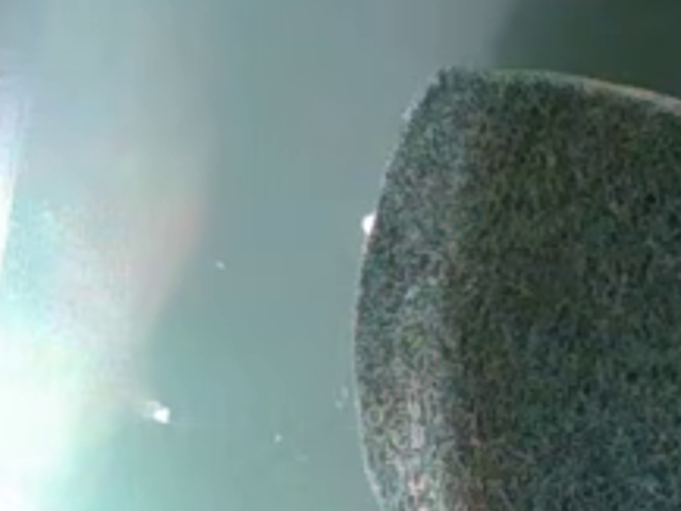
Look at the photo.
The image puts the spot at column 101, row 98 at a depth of 158 millimetres.
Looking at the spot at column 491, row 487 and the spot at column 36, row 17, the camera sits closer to the spot at column 491, row 487.
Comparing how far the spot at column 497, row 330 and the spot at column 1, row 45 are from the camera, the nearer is the spot at column 497, row 330.
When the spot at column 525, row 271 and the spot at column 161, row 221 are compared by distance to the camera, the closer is the spot at column 525, row 271.
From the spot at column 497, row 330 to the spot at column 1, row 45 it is 99 millimetres.
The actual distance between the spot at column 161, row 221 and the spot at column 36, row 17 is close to 32 millimetres.
